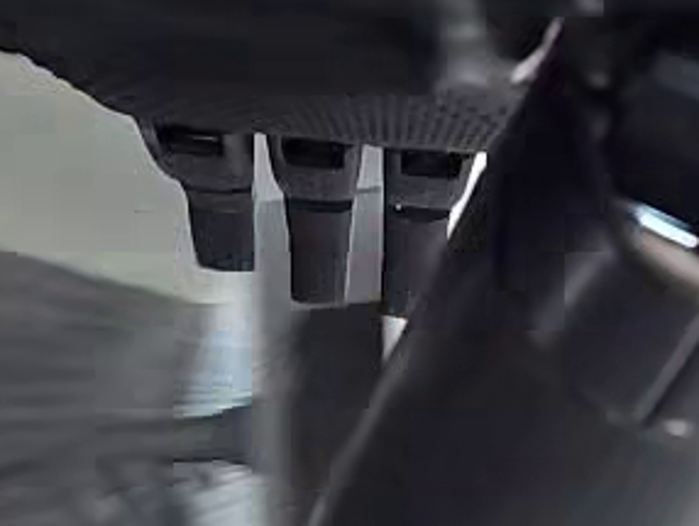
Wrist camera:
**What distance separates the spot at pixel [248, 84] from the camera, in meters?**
0.072

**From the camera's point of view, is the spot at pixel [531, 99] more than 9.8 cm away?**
Nope.

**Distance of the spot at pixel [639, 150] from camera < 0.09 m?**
Yep.

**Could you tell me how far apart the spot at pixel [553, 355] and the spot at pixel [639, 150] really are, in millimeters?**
17

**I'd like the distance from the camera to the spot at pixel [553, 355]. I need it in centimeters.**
5.5

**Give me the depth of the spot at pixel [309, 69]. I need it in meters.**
0.067

